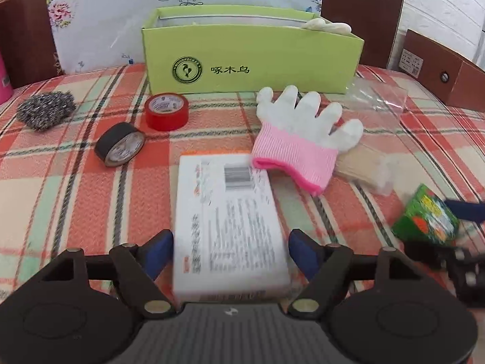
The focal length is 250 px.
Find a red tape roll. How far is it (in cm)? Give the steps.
Location: (165, 110)
Opposite edges: (144, 112), (188, 112)
Size in pixels = 188 - 144 = 44 px
Physical size: about 4.5 cm
Depth = focal length * physical size / size in pixels = 250 * 4.5 / 44 = 25.6 cm
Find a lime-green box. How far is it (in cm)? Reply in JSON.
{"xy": [197, 49], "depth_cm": 25.4}
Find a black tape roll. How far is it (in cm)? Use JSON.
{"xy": [122, 142], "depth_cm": 20.1}
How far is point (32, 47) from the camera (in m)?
0.31
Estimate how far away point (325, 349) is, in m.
0.04
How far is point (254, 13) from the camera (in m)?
0.36
